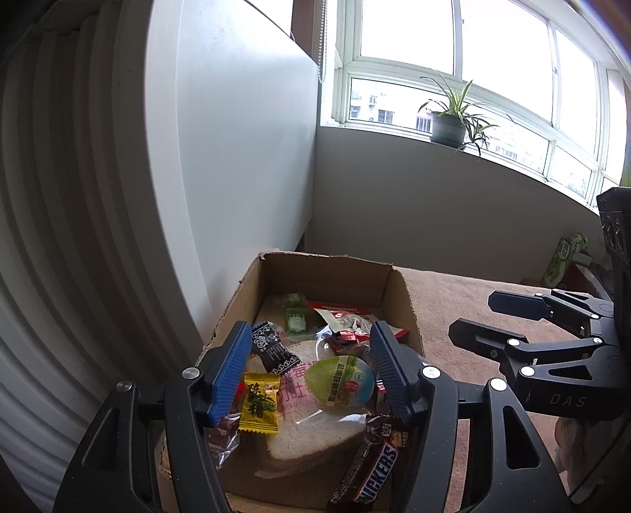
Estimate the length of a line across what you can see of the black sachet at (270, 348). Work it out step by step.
Physical span ≈ 2.3 cm
Edge pixels: (259, 358), (281, 340)
Span in the image = √((281 - 259)² + (358 - 340)²) = 28 px
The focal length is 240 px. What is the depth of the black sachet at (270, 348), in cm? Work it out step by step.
Depth = focal length × physical span / span in the image = 240 × 2.3 / 28 = 19.7 cm
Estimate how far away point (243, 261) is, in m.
0.339
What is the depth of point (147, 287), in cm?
20.1
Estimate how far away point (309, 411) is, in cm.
15.3
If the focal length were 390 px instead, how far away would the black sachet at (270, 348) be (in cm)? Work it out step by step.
Depth = focal length × physical span / span in the image = 390 × 2.3 / 28 = 32.0 cm
